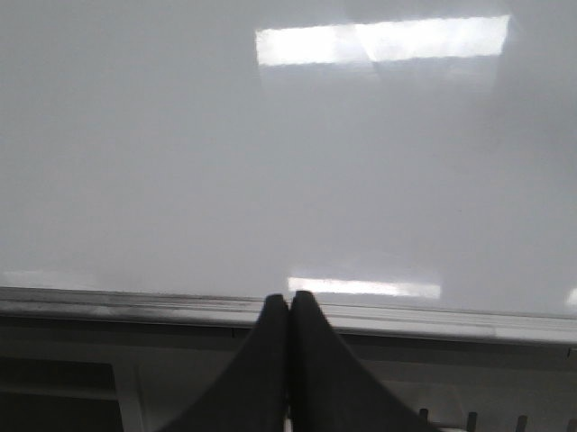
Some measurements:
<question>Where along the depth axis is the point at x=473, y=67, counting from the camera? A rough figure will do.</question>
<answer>32cm</answer>
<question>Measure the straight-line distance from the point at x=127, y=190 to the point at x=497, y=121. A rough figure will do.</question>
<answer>28cm</answer>
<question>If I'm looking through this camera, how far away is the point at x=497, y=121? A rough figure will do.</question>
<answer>32cm</answer>
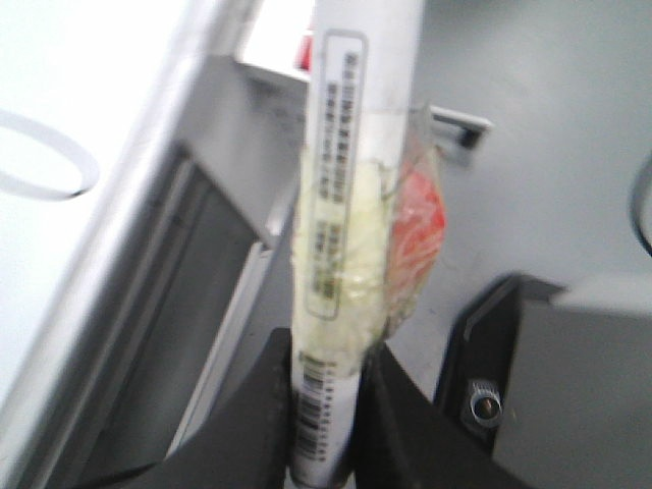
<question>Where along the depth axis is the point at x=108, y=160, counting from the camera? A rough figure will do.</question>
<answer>28cm</answer>
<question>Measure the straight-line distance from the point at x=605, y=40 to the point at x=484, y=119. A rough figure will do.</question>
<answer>40cm</answer>
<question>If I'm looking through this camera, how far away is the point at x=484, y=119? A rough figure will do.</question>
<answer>110cm</answer>
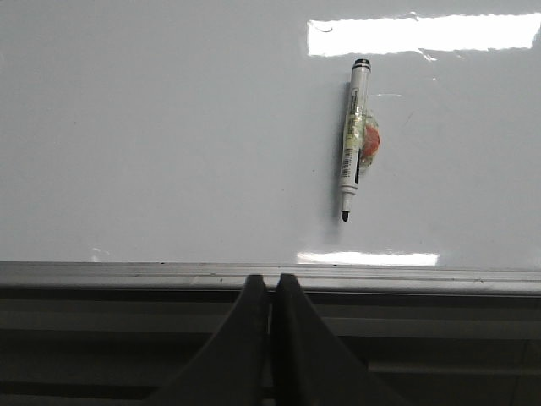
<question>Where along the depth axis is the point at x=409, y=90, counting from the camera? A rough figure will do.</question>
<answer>36cm</answer>
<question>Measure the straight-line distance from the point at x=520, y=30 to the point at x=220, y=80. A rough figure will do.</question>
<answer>27cm</answer>
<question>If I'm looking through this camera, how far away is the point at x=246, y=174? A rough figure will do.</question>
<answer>35cm</answer>
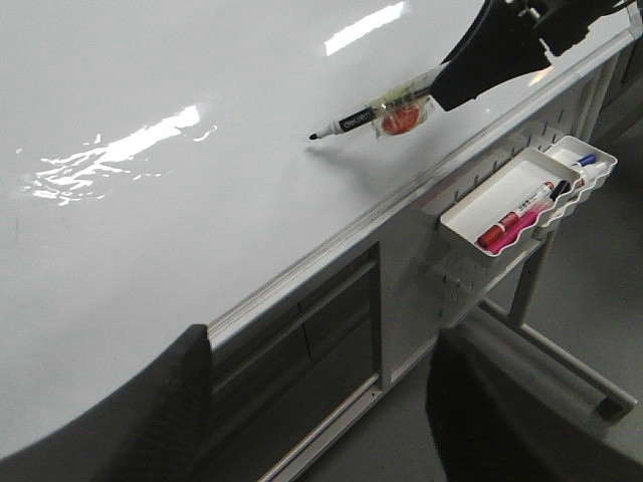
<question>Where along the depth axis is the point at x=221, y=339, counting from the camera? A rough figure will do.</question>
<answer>37cm</answer>
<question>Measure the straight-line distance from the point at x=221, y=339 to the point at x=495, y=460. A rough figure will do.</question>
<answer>31cm</answer>
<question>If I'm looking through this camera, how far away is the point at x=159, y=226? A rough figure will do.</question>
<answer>34cm</answer>
